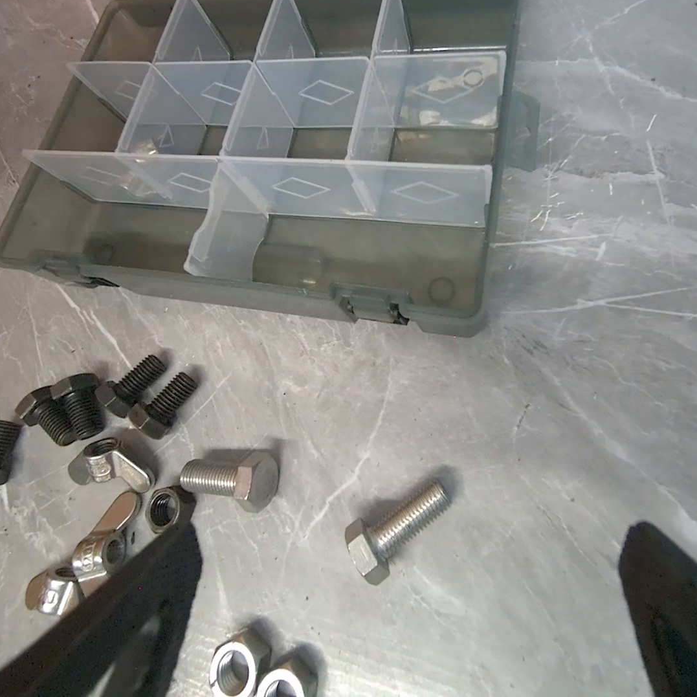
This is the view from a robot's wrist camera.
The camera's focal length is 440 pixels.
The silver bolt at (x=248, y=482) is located 0.15 m from the end effector's fingertips.
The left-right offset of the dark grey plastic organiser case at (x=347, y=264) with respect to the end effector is 0.03 m to the left.
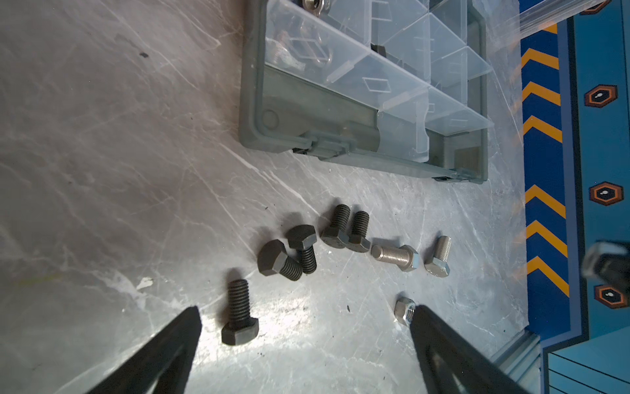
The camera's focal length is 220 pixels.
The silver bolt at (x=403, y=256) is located 0.17 m from the end effector's fingertips.
